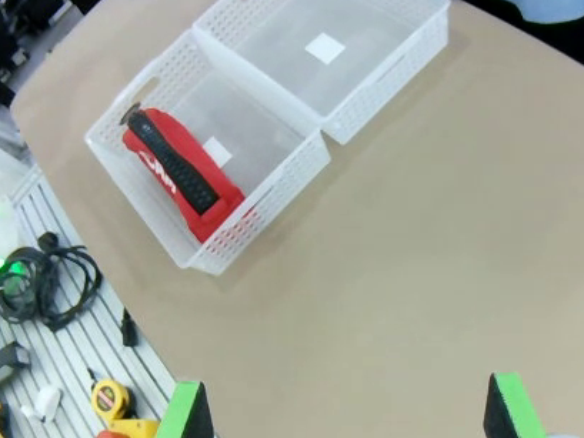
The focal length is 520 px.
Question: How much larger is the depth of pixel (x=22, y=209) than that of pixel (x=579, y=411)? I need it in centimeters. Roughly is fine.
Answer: ~62cm

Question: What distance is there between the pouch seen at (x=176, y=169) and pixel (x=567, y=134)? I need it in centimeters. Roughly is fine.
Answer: ~43cm

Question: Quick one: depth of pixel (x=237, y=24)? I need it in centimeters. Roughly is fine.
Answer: ~73cm

